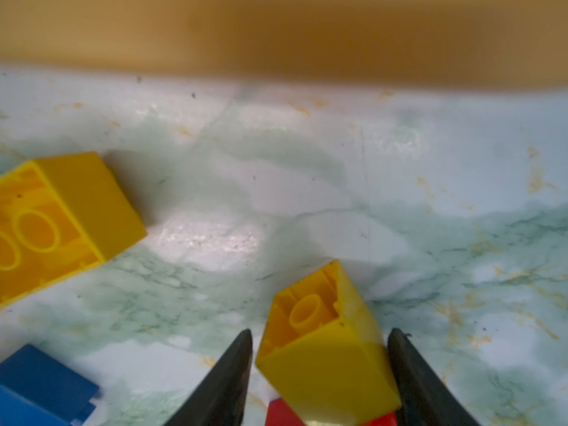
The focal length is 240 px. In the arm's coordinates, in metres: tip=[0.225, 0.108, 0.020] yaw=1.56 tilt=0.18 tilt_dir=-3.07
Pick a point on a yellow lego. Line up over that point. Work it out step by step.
Yellow lego: at (52, 220)
Going straight down, the gripper lands at: (315, 343)
Offset right in the picture ≈ -0.078 m
Offset up in the picture ≈ 0.051 m
Picture right, in the arm's axes = (cos(yaw), sin(yaw)) = (cos(1.56), sin(1.56)) = (0.011, 1.000)
Picture up, in the arm's axes = (-sin(yaw), cos(yaw)) = (-1.000, 0.011)
Move = offset right × picture right + offset up × picture up = -0.078 × (0.011, 1.000) + 0.051 × (-1.000, 0.011) = (-0.052, -0.077) m
New position = tip + move = (0.225, 0.108) + (-0.052, -0.077) = (0.173, 0.031) m
Distance to move = √((-0.052)² + (-0.077)²) = 0.093 m
Lined up before moving (within 0.02 m)? 0.093 ≥ 0.02, so no
